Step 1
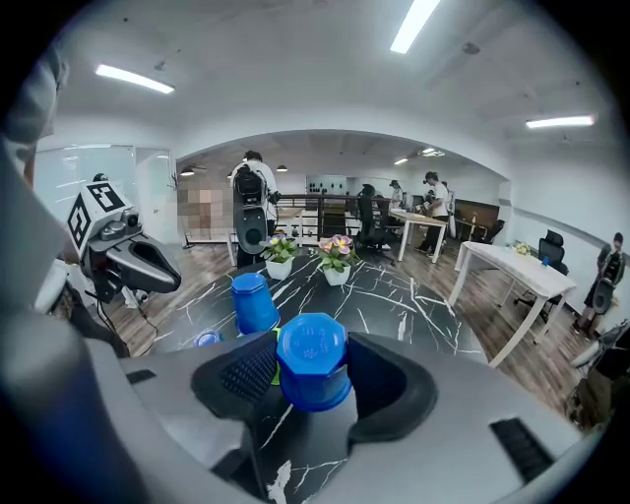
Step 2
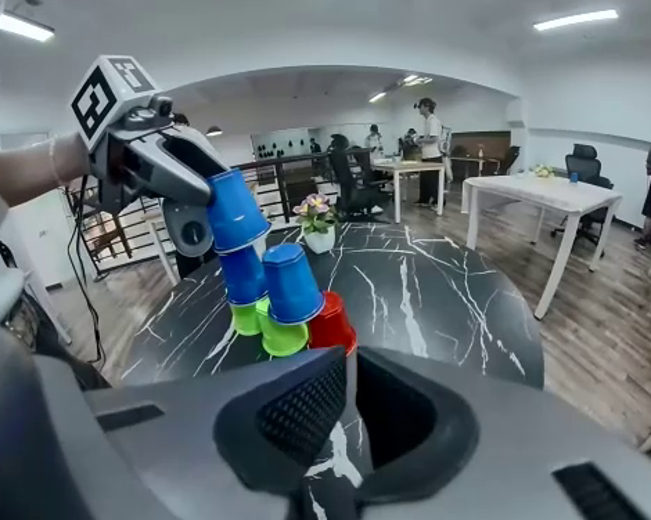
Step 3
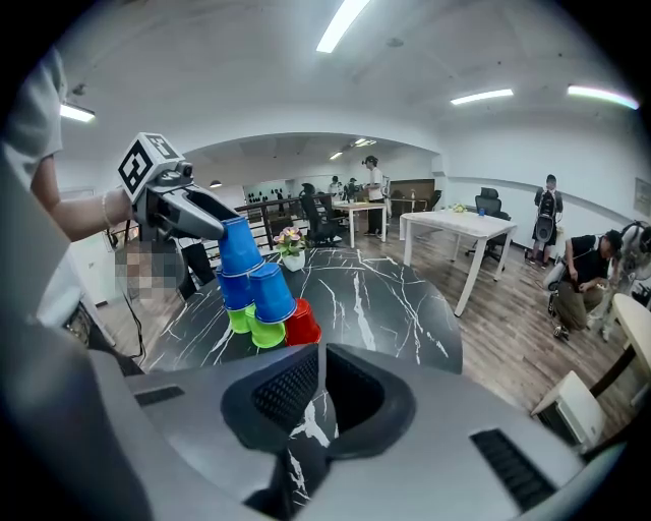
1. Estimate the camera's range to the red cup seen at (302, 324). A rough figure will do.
About 25 centimetres.
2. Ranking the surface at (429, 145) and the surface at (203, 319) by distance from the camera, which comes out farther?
The surface at (429, 145).
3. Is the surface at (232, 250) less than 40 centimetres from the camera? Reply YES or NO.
YES.
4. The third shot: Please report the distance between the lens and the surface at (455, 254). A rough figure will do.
About 198 centimetres.
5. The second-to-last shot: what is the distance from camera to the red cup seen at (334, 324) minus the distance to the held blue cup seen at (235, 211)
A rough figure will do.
About 5 centimetres.
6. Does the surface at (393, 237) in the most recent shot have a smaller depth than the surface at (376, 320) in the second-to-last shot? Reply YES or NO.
NO.
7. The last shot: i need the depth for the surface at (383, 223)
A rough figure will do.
About 283 centimetres.
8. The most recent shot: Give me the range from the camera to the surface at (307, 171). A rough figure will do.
About 407 centimetres.
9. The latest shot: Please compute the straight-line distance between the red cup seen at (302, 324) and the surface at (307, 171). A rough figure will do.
About 481 centimetres.
